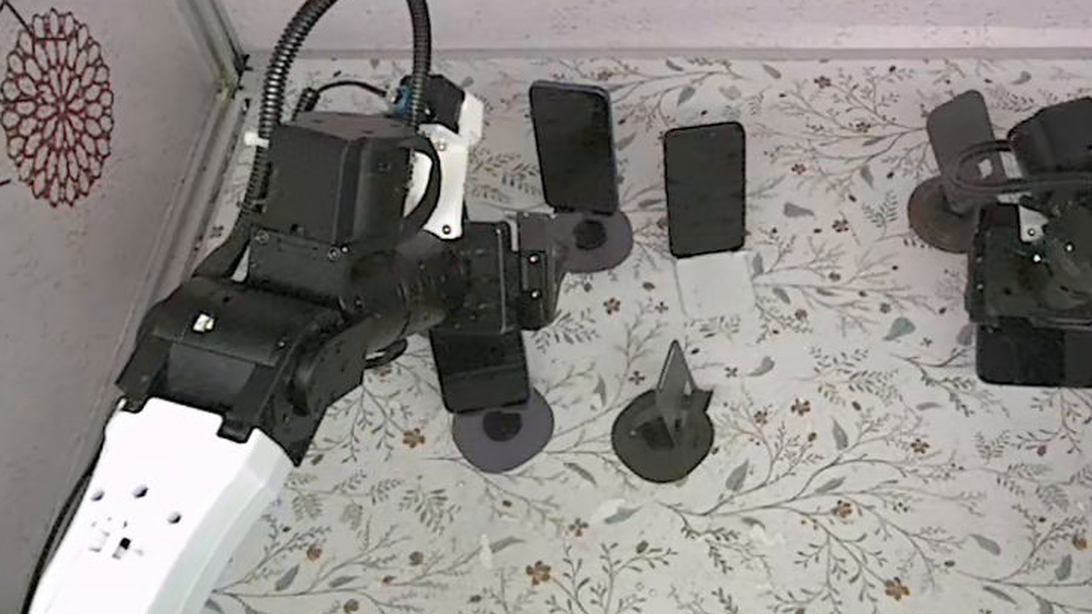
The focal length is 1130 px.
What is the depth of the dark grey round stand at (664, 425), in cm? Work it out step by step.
Edges: (622, 466), (705, 384)
Real size ≈ 10.0 cm
Apparent size = sqrt((705 - 622)^2 + (466 - 384)^2) = 117 px
Distance = focal length * real size / apparent size = 1130 * 10.0 / 117 = 96.6 cm
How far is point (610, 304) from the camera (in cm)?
103.7
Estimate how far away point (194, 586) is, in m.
0.455
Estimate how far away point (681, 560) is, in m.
0.890
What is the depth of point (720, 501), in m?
0.918
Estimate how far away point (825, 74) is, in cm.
122.6
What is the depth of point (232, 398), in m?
0.467
